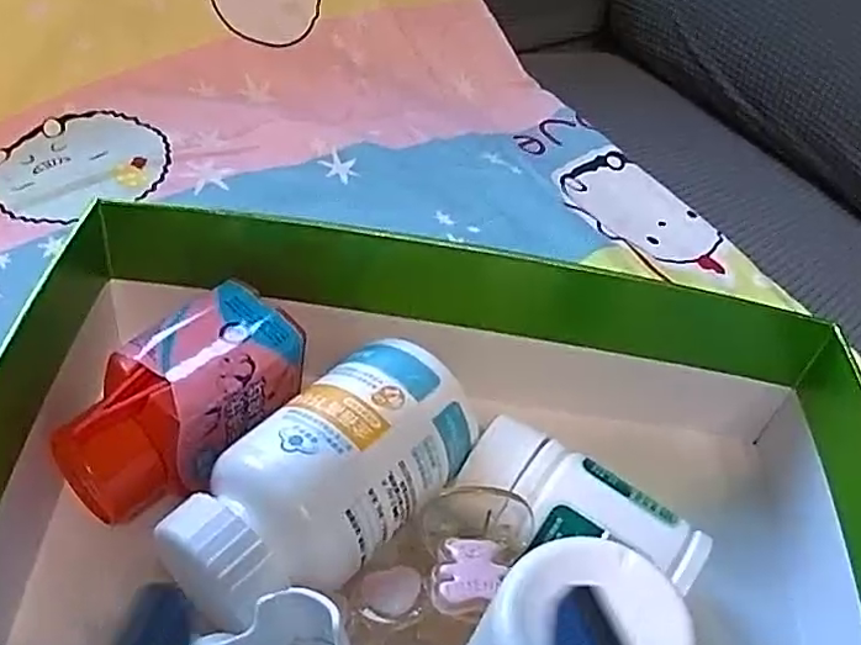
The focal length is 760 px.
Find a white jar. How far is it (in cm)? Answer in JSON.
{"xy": [307, 496], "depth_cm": 19.8}
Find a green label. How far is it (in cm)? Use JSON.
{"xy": [596, 468], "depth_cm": 22.8}
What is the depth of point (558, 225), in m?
0.393
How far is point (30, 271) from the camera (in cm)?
30.9
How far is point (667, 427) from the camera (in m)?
0.290
